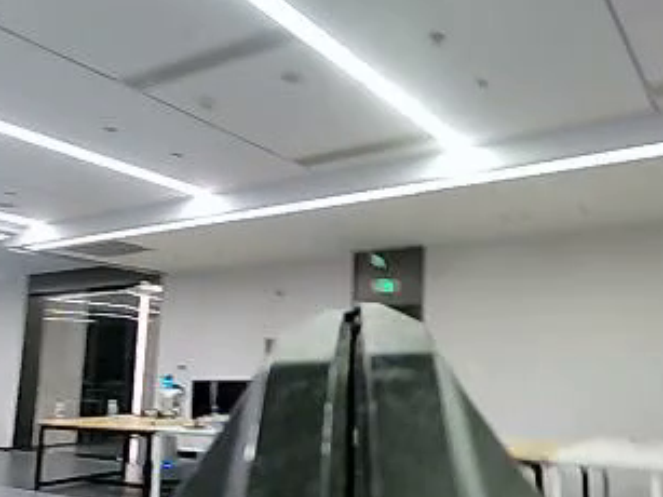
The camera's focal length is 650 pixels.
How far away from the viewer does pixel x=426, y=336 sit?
0.079 m
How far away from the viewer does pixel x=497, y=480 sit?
0.062 m
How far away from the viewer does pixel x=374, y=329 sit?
0.081 m
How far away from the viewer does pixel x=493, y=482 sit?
0.062 m
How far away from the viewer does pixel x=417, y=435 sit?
0.065 m
